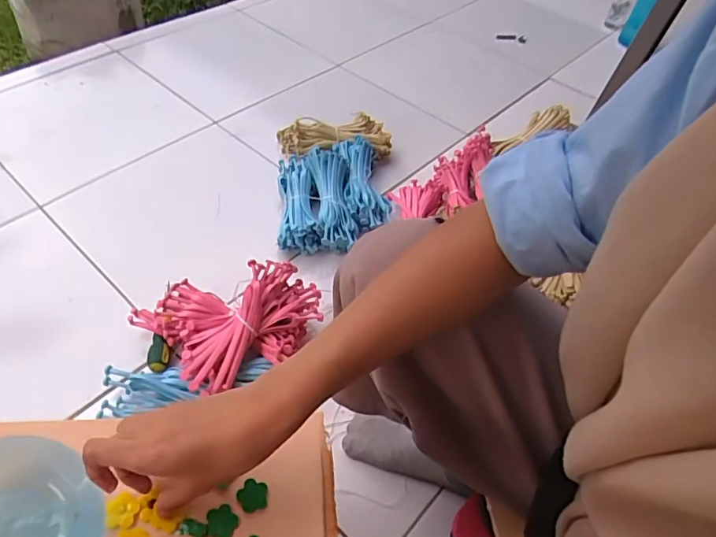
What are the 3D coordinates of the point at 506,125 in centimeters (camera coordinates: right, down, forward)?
(33.7, -32.9, 117.6)

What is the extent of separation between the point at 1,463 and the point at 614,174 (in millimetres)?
427

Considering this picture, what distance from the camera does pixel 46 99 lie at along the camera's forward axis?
3.329 ft

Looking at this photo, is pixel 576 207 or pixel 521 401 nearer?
pixel 576 207

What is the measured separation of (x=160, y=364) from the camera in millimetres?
650

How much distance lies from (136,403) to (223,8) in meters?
1.059

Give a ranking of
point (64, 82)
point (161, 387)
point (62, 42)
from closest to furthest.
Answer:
point (161, 387)
point (64, 82)
point (62, 42)

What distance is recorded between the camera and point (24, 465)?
335 mm

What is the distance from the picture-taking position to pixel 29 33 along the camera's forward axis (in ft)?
4.291

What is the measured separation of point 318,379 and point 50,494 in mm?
219

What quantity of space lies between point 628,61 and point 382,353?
811mm

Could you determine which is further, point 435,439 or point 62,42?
point 62,42

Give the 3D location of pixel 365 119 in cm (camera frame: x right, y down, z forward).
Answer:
(1.3, -29.3, 97.6)

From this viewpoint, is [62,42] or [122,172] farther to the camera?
[62,42]

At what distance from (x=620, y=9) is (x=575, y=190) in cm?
146.2

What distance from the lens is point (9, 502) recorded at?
32.6 cm

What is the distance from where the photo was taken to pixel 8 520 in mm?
323

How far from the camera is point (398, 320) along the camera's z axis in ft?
1.061

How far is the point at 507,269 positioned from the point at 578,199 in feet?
0.221

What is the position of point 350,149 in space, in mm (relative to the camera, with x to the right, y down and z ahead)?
(-17, -225, 933)

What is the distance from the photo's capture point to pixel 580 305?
0.259 metres

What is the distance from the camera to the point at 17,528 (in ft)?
1.051

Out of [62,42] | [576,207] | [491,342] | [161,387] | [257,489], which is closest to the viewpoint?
[576,207]
